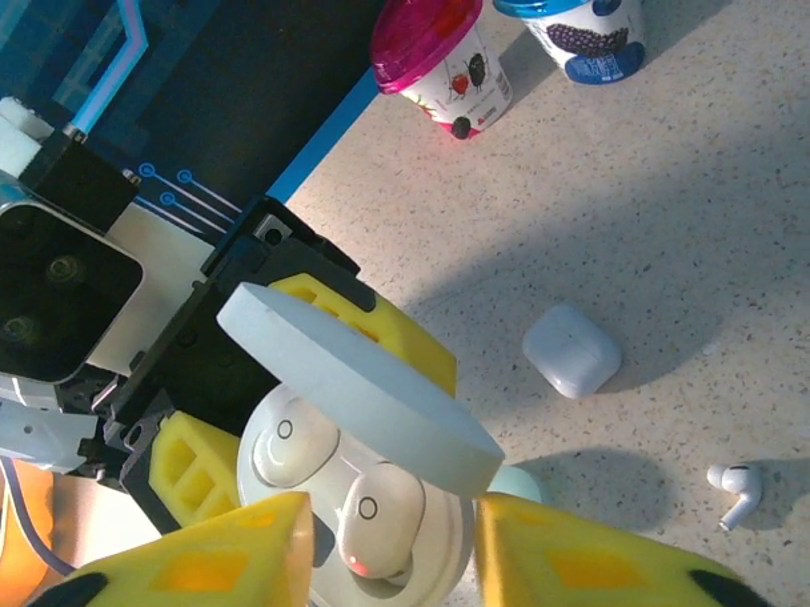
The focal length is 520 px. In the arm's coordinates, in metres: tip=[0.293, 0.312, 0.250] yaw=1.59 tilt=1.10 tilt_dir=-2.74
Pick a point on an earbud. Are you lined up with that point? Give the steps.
Earbud: pixel (381, 513)
Going straight down, the gripper lands at: (406, 521)
Offset right in the image ≈ -0.005 m
Offset up in the image ≈ 0.001 m
Image right, in the arm's axes = (cos(yaw), sin(yaw)) = (cos(1.59), sin(1.59)) = (-0.019, 1.000)
Image up, in the arm's axes = (-sin(yaw), cos(yaw)) = (-1.000, -0.019)
Move = offset right × image right + offset up × image up = -0.005 × (-0.019, 1.000) + 0.001 × (-1.000, -0.019) = (-0.001, -0.005) m
New position = tip + move = (0.293, 0.312) + (-0.001, -0.005) = (0.292, 0.307) m
Length of the move = √((-0.001)² + (-0.005)²) = 0.005 m
Lined up (within 0.02 m)? 0.005 < 0.02, so yes
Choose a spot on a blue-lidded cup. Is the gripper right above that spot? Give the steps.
Blue-lidded cup: pixel (592, 39)
Going straight down, the gripper lands at: (406, 521)
Offset right in the image ≈ 0.044 m
Offset up in the image ≈ 0.329 m
Image right, in the arm's axes = (cos(yaw), sin(yaw)) = (cos(1.59), sin(1.59)) = (-0.019, 1.000)
Image up, in the arm's axes = (-sin(yaw), cos(yaw)) = (-1.000, -0.019)
Move = offset right × image right + offset up × image up = 0.044 × (-0.019, 1.000) + 0.329 × (-1.000, -0.019) = (-0.330, 0.038) m
New position = tip + move = (0.293, 0.312) + (-0.330, 0.038) = (-0.037, 0.350) m
Length of the move = √((-0.330)² + 0.038²) = 0.332 m
Lined up (within 0.02 m)? 0.332 ≥ 0.02, so no
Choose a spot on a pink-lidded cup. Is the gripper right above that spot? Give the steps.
Pink-lidded cup: pixel (432, 59)
Going straight down, the gripper lands at: (406, 521)
Offset right in the image ≈ -0.057 m, ignoring height (the point only appears right of the landing spot because of the viewpoint)
Offset up in the image ≈ 0.347 m
Image right, in the arm's axes = (cos(yaw), sin(yaw)) = (cos(1.59), sin(1.59)) = (-0.019, 1.000)
Image up, in the arm's axes = (-sin(yaw), cos(yaw)) = (-1.000, -0.019)
Move = offset right × image right + offset up × image up = -0.057 × (-0.019, 1.000) + 0.347 × (-1.000, -0.019) = (-0.346, -0.064) m
New position = tip + move = (0.293, 0.312) + (-0.346, -0.064) = (-0.053, 0.248) m
Length of the move = √((-0.346)² + (-0.064)²) = 0.352 m
Lined up (within 0.02 m)? 0.352 ≥ 0.02, so no
